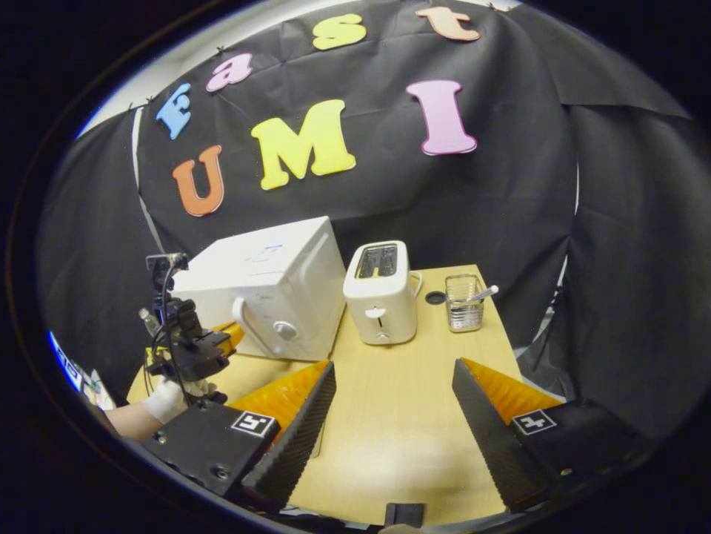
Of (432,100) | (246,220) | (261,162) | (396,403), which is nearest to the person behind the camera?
(396,403)

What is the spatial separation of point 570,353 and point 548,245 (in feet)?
1.827

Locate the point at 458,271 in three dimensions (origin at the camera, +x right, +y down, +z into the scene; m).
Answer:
(0.297, 0.013, 0.646)

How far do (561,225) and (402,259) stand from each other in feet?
2.143

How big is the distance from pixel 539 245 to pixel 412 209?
0.487 metres

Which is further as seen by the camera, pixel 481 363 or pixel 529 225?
pixel 529 225

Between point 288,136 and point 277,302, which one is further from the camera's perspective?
point 288,136

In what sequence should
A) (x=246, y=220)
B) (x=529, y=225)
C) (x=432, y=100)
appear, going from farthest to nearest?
(x=246, y=220) > (x=529, y=225) > (x=432, y=100)

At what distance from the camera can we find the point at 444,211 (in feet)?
2.243

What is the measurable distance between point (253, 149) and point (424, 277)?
0.775 meters

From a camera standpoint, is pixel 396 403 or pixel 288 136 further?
pixel 288 136

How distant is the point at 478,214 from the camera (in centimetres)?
66.3

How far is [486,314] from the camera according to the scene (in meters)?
0.470

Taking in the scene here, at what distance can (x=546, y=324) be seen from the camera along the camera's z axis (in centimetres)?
87.0

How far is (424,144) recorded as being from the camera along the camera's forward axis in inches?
23.21

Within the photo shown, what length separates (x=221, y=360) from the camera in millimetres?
281

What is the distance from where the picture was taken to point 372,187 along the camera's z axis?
696 millimetres

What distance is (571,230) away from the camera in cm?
58.8

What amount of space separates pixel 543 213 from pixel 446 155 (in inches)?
15.88

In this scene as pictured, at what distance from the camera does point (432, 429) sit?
272 mm

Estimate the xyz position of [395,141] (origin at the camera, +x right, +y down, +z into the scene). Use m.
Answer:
(0.105, -0.426, 0.610)

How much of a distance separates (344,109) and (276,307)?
0.678 meters

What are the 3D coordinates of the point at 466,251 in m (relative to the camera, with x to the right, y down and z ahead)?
(0.369, -0.060, 0.735)
